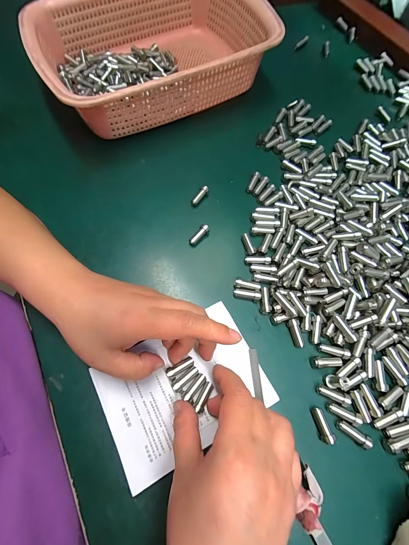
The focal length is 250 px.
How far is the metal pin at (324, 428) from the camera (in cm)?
21.6
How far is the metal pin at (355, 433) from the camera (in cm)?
21.5
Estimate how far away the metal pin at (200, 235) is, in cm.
27.9
